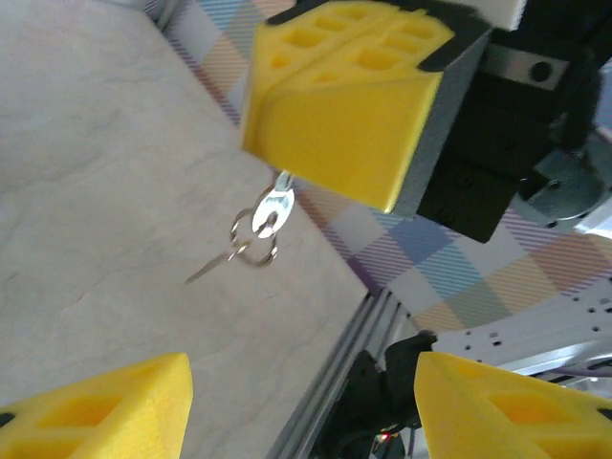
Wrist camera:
point column 136, row 357 camera depth ... 0.350 metres
point column 59, row 213 vs point column 471, row 325 nearer ... Point column 59, row 213
range offset point column 403, row 369 behind point column 463, row 425 ... 0.363 metres
far object point column 243, row 74 vs point column 413, row 192 ... Point column 243, row 74
